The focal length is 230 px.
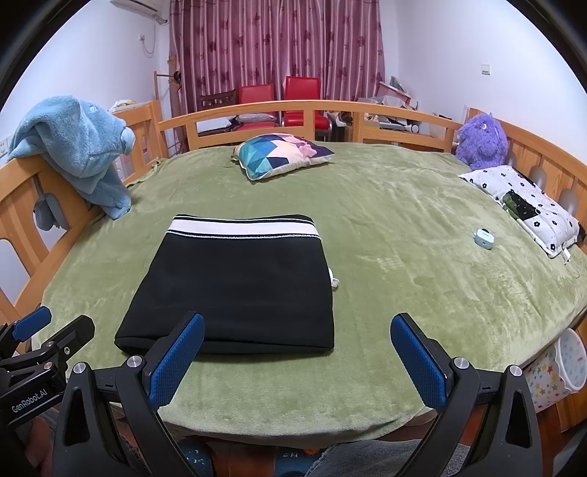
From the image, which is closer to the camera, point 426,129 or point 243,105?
point 243,105

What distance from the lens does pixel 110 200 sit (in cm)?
60.6

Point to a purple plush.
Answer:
[481,139]

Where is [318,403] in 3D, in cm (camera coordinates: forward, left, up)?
(23.4, -2.6, -19.1)

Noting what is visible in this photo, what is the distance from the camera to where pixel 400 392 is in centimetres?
23.6

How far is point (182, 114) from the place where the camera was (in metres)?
2.027

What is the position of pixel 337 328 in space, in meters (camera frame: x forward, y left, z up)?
(0.319, -0.058, -0.117)

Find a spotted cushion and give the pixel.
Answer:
(528,209)

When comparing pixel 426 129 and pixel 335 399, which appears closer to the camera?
pixel 335 399

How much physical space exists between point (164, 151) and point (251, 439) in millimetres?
1437

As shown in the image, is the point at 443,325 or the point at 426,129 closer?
the point at 443,325

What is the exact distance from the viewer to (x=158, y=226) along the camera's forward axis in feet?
1.831

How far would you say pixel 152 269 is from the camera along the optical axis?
0.362 metres

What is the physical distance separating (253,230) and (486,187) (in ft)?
3.485

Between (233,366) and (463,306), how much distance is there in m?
0.398

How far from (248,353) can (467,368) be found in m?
0.266

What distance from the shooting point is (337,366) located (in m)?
0.274

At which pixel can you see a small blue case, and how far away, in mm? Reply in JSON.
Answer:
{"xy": [484, 239], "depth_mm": 455}

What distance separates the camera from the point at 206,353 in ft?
0.902

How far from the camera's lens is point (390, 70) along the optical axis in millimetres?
1873
